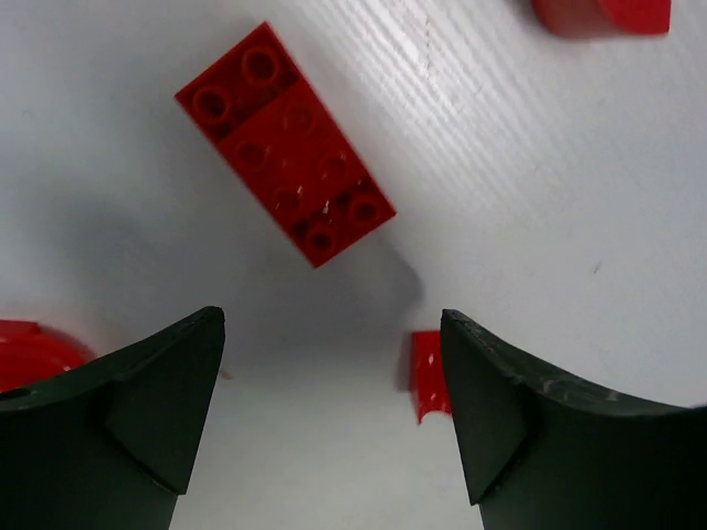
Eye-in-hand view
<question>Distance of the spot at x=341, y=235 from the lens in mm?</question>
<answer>134</answer>
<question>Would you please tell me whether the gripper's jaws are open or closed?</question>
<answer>The gripper's jaws are open, with a gap between them.</answer>
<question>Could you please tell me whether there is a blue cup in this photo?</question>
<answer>No, there isn't.</answer>
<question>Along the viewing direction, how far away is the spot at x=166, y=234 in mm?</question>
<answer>149</answer>
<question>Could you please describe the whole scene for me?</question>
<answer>Several red plastic pieces are spread out on a pale, smooth surface. A rectangular studded brick is fully in view towards the upper left, while other red pieces are partly cut off by the photo's edges or hidden behind the gripper. Two dark gripper jaws reach in from the lower left and lower right corners.</answer>
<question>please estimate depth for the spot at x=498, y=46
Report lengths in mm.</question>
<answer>132</answer>
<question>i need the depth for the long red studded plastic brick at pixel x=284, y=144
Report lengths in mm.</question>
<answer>120</answer>
